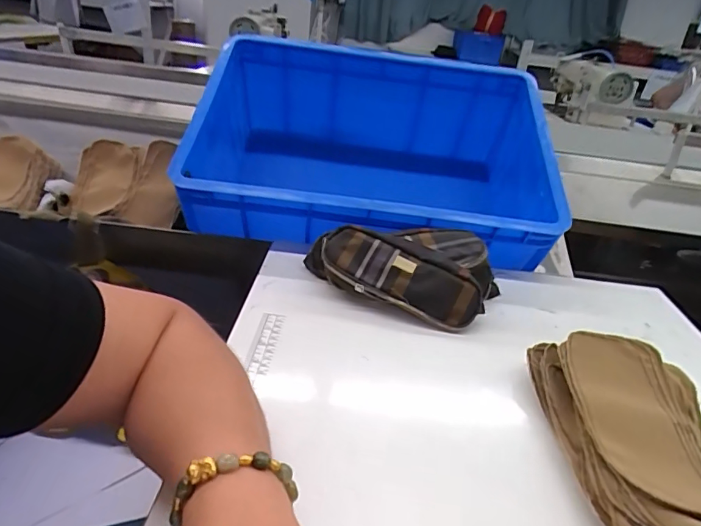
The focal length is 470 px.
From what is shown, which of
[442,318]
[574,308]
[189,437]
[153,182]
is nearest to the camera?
[189,437]

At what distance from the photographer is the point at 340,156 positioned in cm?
90.3

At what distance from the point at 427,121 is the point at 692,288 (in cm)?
134.7

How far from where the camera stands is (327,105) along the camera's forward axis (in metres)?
0.90

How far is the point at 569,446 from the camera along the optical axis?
37.3cm

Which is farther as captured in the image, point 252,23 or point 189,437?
point 252,23

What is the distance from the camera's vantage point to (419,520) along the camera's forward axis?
41.8 cm

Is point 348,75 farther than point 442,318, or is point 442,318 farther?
point 348,75

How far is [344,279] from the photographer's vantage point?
1.694 ft

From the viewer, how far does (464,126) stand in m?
0.91

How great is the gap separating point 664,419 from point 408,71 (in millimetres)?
645

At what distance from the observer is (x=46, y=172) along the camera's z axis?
0.74m

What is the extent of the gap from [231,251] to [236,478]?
439 mm

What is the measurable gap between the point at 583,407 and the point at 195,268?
1.674 ft

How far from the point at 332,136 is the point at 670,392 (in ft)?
2.38

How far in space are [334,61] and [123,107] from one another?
46.5 cm

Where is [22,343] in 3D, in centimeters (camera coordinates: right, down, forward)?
(-17.1, 4.2, 24.6)

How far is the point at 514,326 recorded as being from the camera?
534mm

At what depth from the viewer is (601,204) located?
918 millimetres

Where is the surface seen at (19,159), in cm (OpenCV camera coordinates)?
(-52.0, -16.2, 74.1)

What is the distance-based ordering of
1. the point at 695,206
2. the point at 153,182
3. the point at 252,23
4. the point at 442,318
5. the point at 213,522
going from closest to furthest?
1. the point at 213,522
2. the point at 442,318
3. the point at 153,182
4. the point at 695,206
5. the point at 252,23

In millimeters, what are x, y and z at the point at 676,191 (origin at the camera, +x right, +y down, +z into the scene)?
(647, -142, 937)
